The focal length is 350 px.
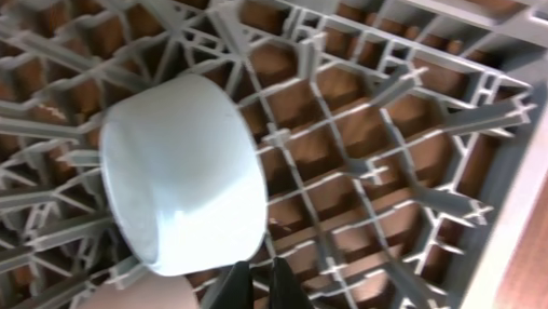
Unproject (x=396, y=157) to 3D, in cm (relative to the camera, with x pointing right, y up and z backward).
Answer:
(8.6, -0.2, -25.4)

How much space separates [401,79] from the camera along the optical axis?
0.587ft

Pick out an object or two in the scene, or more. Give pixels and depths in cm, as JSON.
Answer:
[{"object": "light-blue dish", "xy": [181, 189], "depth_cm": 15.9}, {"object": "rack", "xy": [398, 174], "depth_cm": 26.2}]

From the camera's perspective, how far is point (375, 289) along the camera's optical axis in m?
0.263

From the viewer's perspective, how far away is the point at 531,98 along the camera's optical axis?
0.799 feet

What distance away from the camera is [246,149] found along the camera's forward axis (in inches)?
6.56

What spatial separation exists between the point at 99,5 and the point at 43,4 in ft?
0.161

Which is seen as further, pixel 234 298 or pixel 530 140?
pixel 530 140

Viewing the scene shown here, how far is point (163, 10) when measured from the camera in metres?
0.225

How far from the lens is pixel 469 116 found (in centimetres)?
21.4

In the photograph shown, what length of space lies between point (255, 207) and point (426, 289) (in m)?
0.104

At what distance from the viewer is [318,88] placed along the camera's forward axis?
0.271m

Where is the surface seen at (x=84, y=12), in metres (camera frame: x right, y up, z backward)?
(-0.155, 0.116, -0.279)

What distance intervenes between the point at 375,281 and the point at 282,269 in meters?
0.202

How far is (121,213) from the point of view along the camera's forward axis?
19.6 centimetres

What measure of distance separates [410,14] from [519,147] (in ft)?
0.374

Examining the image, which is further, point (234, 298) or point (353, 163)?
point (353, 163)

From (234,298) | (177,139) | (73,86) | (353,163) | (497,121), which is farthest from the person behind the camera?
(73,86)
